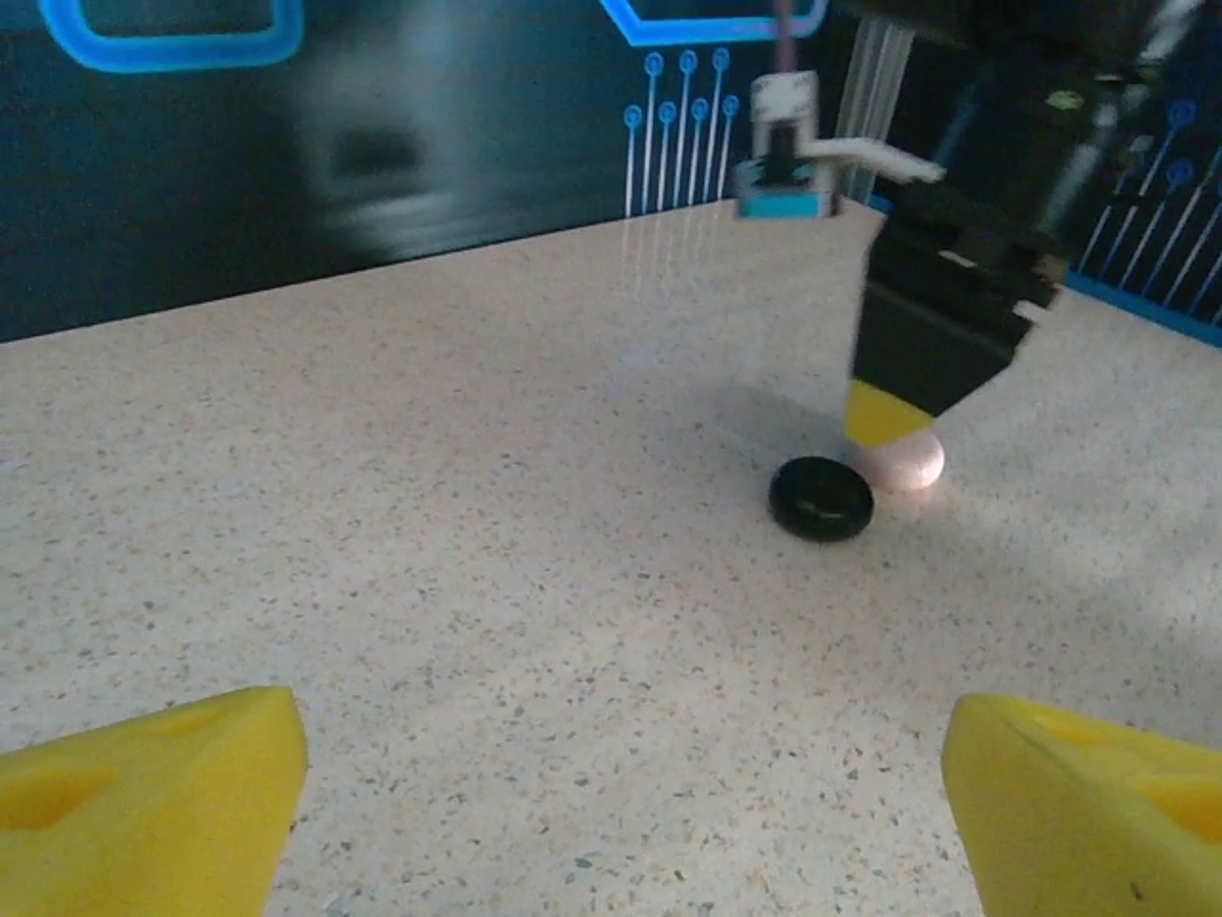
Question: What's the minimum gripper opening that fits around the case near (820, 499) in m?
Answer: 0.049 meters.

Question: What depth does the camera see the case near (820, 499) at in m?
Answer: 0.342 meters.

